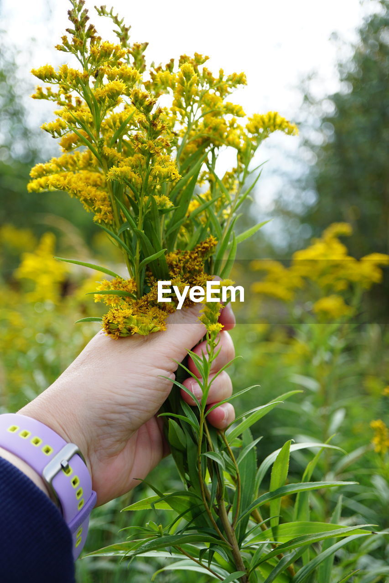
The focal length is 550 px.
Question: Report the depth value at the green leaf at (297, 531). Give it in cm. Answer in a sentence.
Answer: In this image, the depth of the green leaf at (297, 531) is roughly 28.4 centimeters.

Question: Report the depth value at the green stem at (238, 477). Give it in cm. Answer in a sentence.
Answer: In this image, the depth of the green stem at (238, 477) is roughly 27.3 centimeters.

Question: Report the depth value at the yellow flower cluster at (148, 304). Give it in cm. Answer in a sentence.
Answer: In this image, the depth of the yellow flower cluster at (148, 304) is roughly 28.8 centimeters.

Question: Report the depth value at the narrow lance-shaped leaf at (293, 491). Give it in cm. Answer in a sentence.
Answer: In this image, the depth of the narrow lance-shaped leaf at (293, 491) is roughly 27.4 centimeters.

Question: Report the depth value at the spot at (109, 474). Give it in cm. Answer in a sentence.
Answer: In this image, the depth of the spot at (109, 474) is roughly 31.1 centimeters.

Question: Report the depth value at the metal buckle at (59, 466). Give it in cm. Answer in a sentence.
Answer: In this image, the depth of the metal buckle at (59, 466) is roughly 26.1 centimeters.

